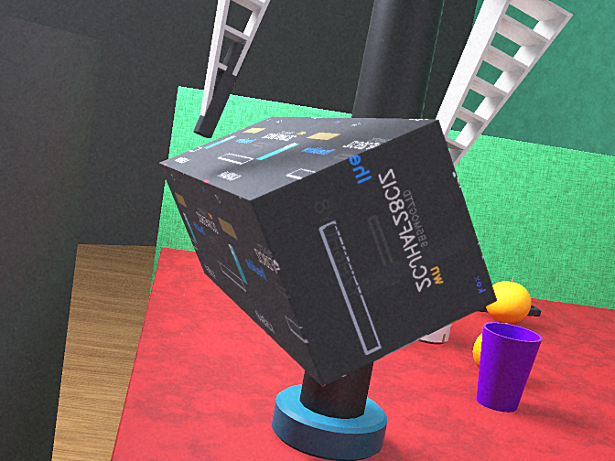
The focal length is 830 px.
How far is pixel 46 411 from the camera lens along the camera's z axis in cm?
147.2

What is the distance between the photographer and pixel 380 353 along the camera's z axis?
0.863 feet

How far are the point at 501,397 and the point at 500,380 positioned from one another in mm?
23

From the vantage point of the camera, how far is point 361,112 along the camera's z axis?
0.802 meters

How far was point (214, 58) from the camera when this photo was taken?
0.325 metres

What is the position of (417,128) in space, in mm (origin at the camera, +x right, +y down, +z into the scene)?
(34, -32, 257)

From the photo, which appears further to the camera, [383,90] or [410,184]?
[383,90]

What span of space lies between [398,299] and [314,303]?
0.092ft

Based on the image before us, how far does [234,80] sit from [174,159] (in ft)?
0.316

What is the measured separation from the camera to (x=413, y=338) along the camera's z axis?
10.47 inches

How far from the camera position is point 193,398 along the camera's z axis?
2.929ft

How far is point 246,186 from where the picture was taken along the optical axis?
268 millimetres

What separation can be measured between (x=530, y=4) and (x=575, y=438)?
726 mm

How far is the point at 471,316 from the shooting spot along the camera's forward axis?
57.44 inches

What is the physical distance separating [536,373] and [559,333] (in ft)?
0.910

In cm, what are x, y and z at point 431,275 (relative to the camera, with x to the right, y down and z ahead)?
(4.0, 1.4, 26.5)

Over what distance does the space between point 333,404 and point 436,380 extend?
0.313 m

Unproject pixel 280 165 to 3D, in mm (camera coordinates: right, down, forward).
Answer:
(-9, -22, 284)

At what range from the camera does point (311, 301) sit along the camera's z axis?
0.253 meters
